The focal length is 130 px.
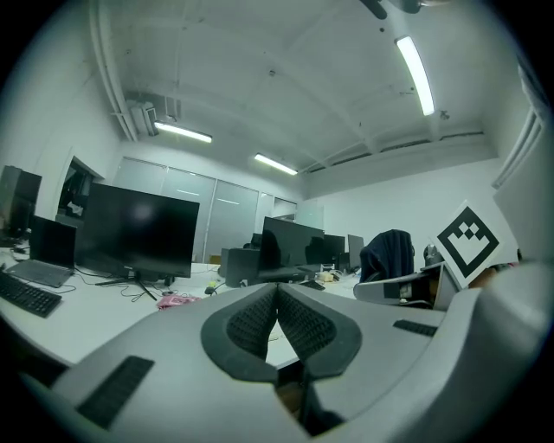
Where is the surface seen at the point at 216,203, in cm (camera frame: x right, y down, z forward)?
(-151.0, -40.2, 315.3)

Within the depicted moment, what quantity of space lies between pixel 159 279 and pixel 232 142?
154.98 inches

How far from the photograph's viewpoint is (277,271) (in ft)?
2.642

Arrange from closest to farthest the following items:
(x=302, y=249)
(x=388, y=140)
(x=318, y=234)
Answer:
(x=302, y=249) < (x=318, y=234) < (x=388, y=140)

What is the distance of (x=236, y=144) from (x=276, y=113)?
5.136 feet

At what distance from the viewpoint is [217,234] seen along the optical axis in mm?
3109

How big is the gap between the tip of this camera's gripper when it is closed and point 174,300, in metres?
0.597

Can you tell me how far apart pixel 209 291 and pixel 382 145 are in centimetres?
457.5

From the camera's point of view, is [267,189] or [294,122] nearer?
[294,122]

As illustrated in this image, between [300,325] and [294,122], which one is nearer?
[300,325]

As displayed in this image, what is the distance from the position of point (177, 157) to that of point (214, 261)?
266.2cm

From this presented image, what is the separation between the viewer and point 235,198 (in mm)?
3453

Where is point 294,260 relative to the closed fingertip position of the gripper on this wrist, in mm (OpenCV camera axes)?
(122, 234, 790)

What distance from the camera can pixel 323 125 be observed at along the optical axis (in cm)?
262.4

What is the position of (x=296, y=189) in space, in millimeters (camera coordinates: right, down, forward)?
(742, -1131, 4747)

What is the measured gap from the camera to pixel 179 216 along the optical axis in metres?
0.536

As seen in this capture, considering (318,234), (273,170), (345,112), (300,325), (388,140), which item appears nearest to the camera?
(300,325)

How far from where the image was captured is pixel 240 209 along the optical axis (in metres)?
3.492

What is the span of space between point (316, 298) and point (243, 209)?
3.613 metres

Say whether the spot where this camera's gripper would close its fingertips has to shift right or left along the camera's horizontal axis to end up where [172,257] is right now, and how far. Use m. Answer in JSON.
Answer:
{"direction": "left", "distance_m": 0.495}

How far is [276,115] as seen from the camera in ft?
8.344

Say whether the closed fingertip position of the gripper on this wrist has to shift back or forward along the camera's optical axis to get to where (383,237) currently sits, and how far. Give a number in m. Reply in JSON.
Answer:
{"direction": "forward", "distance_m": 0.314}

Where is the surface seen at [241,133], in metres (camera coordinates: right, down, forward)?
(-0.947, -2.371, 3.180)

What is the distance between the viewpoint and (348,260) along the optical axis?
61.28 inches

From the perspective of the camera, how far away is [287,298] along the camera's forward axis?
92 mm

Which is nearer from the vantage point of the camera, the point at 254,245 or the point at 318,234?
the point at 318,234

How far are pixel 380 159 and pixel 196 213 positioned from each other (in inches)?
167.82
